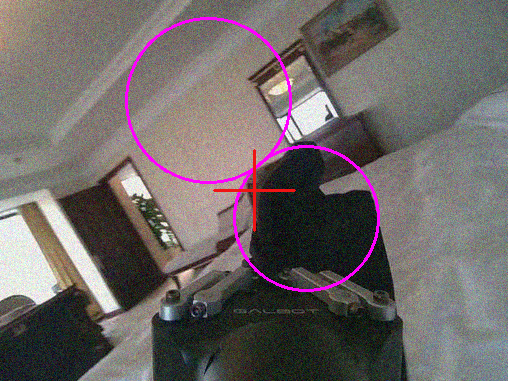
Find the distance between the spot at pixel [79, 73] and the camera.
9.9 ft
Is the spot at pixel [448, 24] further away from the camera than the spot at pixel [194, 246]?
No
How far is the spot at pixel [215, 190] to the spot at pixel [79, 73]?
6.9 ft
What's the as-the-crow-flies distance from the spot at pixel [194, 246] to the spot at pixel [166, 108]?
6.3 ft
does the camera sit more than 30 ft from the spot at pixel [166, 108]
No
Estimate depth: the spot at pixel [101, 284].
15.0 ft
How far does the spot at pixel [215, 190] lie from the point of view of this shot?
14.1 ft
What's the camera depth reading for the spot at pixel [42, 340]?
9.3 ft
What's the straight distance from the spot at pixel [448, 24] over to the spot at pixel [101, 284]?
17.2 ft
